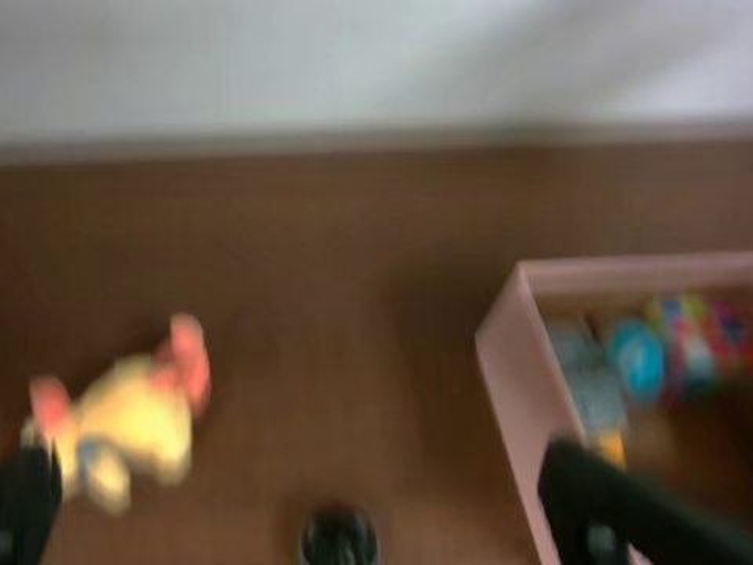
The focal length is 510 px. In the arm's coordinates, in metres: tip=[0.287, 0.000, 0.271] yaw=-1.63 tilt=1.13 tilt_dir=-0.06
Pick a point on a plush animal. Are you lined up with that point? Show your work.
Plush animal: at (118, 432)
Spot straight below the gripper: below the image
Gap right in the image ≈ -0.125 m
Gap up in the image ≈ 0.104 m
Image right, in the arm's axes = (cos(yaw), sin(yaw)) = (cos(-1.63), sin(-1.63)) = (-0.059, -0.998)
Image up, in the arm's axes = (-sin(yaw), cos(yaw)) = (0.998, -0.059)
Move = gap right × image right + gap up × image up = -0.125 × (-0.059, -0.998) + 0.104 × (0.998, -0.059) = (0.111, 0.119) m
New position = tip + move = (0.287, 0.000) + (0.111, 0.119) = (0.398, 0.119) m
Distance to move = √(0.111² + 0.119²) = 0.163 m
Lined up (within 0.02 m)? 0.163 ≥ 0.02, so no
